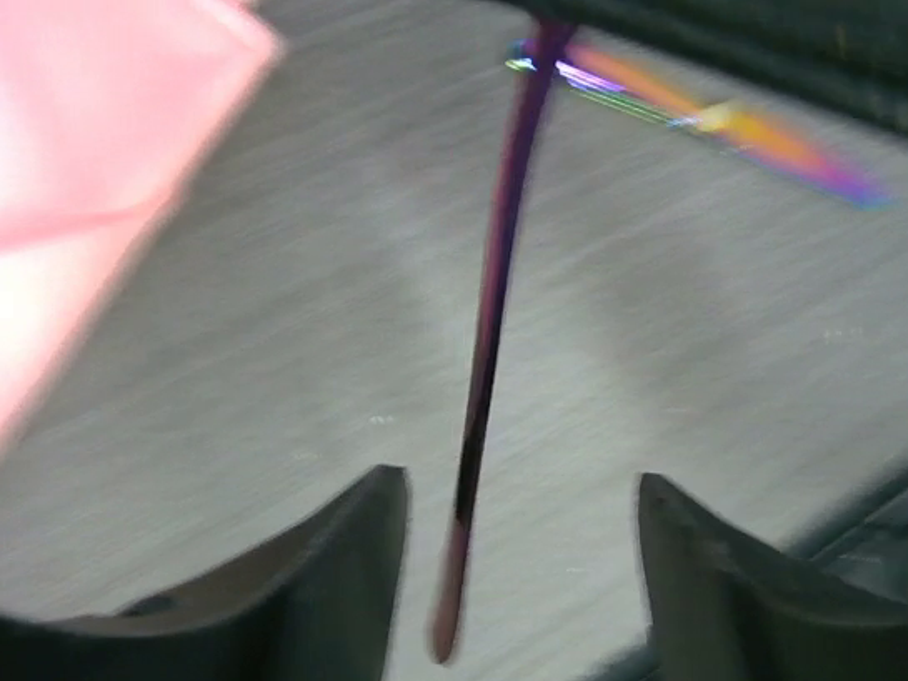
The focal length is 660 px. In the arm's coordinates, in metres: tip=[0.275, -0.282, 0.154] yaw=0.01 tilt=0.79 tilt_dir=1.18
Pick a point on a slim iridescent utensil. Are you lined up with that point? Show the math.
Slim iridescent utensil: at (602, 77)
Going straight down, the gripper lands at: (402, 395)
Gap right in the picture ≈ 0.089 m
Gap up in the picture ≈ 0.135 m
Picture right, in the arm's axes = (cos(yaw), sin(yaw)) = (cos(0.01), sin(0.01)) = (1.000, 0.010)
Picture up, in the arm's axes = (-sin(yaw), cos(yaw)) = (-0.010, 1.000)
Move = gap right · picture right + gap up · picture up = 0.089 · (1.000, 0.010) + 0.135 · (-0.010, 1.000) = (0.088, 0.136) m
Target = tip + move = (0.275, -0.282) + (0.088, 0.136) = (0.363, -0.146) m
Length of the move = √(0.088² + 0.136²) = 0.162 m
Lined up (within 0.02 m)? 0.162 ≥ 0.02, so no
